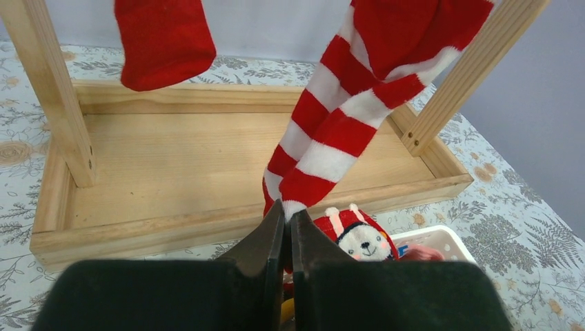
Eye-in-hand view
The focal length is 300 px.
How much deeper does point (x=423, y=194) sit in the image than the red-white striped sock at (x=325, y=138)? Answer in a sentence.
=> The distance from the camera to point (x=423, y=194) minus the distance to the red-white striped sock at (x=325, y=138) comes out to 32.4 cm.
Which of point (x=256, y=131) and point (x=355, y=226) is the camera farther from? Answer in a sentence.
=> In this photo, of point (x=256, y=131) and point (x=355, y=226), the more distant one is point (x=256, y=131).
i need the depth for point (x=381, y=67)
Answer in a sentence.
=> The camera is separated from point (x=381, y=67) by 11.7 cm.
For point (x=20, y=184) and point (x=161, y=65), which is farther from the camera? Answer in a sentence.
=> Comparing how far point (x=20, y=184) and point (x=161, y=65) are from the camera, the farther is point (x=20, y=184).
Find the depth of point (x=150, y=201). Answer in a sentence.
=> Seen from the camera, point (x=150, y=201) lies at a depth of 34.7 cm.
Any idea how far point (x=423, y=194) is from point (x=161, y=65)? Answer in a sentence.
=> From point (x=423, y=194) to point (x=161, y=65) it is 38.7 cm.
